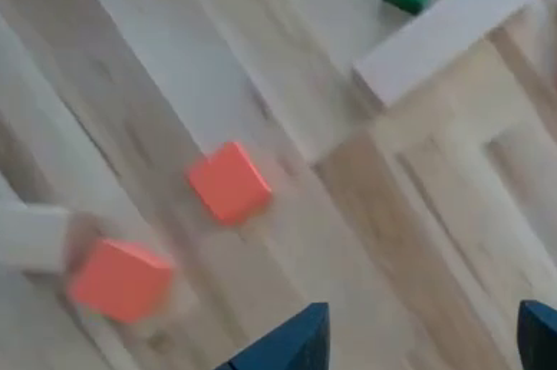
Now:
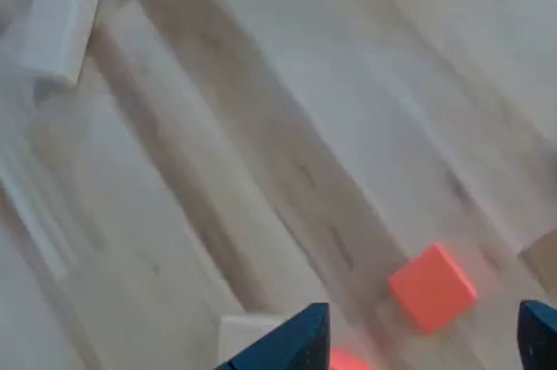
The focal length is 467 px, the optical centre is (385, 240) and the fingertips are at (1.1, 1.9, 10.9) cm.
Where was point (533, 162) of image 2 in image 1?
[325, 85]
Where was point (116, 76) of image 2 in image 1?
out of view
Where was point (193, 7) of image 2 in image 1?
out of view
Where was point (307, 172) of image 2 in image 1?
[106, 69]
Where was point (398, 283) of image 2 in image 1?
[197, 180]
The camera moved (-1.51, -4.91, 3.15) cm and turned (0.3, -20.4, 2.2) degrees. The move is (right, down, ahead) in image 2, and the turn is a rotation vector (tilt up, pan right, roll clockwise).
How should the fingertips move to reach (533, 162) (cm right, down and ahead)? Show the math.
Match in image 1: (325, 85)
Lens distortion: small
Corrected for the turn = (325, 85) rotated by (-0.3, 20.4, -2.2) degrees = (487, 84)
Parallax in y = 84 − 162 = -78 px
Pixels from centre = 84 − 240 = -156 px
Depth = (focal length × move down − pixels from centre × move ahead) ÷ parallax = (467 × (-4.91) − (-156) × 3.15) ÷ (-78) = (-2292.97 − (-491.4)) ÷ (-78) = -1801.57 ÷ (-78) = 23.1 cm
Right of the camera = (x − centre x) × depth ÷ focal length = (533 − 385) × 23.1 ÷ 467 = 7.3 cm
Down from the camera = (y − centre y) × depth ÷ focal length = (162 − 240) × 23.1 ÷ 467 = -3.9 cm
From the fingertips = (right, down, depth) − fingertips = (7.3, -3.9, 23.1) − (1.1, 1.9, 10.9) = (6.2, -5.8, 12.2) cm
If I closed now, would that point be between the fingertips? no
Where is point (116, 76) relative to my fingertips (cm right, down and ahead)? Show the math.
Match in image 1: out of view, so can't triangulate
Depth by eye ≈ 27.1 cm
Right of the camera ≈ -15.8 cm
Down from the camera ≈ -9.6 cm
From the fingertips = (right, down, depth) − fingertips = (-15.8, -9.6, 27.1) − (1.1, 1.9, 10.9) = (-16.9, -11.5, 16.2) cm
If I closed now, would that point be between the fingertips? no
